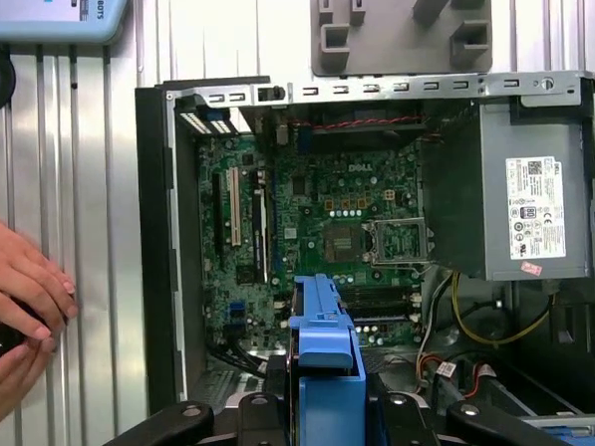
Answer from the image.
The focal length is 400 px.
From the lens, the motherboard @ (318,228) is about 44.4 cm away.
For point (131,414) versus point (530,421), closer to the camera is point (530,421).
From the lens, point (42,409) is about 46.6 cm away.
The actual distance between point (519,158) and the motherboard @ (318,228) is close to 21.2 cm.
Measured from the camera, the farther of point (109,162) and point (519,158) is point (109,162).
